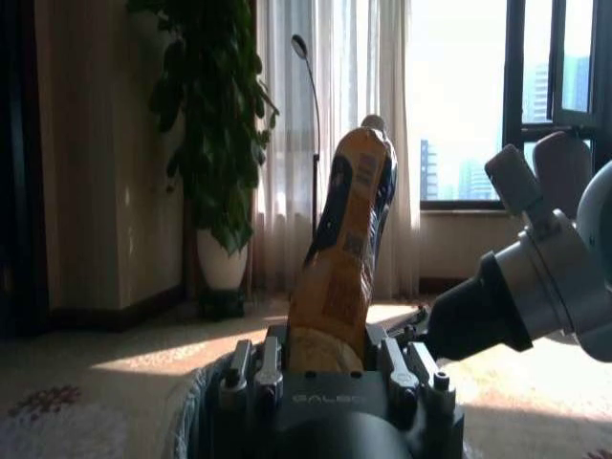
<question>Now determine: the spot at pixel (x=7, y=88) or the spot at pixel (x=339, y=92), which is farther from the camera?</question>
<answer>spot at pixel (x=339, y=92)</answer>
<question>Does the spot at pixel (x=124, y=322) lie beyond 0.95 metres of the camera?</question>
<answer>yep</answer>
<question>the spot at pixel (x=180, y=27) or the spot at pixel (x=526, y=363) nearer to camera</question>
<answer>spot at pixel (x=526, y=363)</answer>
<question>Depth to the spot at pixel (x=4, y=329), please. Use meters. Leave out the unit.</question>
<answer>1.63</answer>
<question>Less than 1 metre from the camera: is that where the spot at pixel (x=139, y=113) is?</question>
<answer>nope</answer>
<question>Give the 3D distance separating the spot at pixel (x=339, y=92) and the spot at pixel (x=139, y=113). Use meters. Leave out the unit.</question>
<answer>1.37</answer>
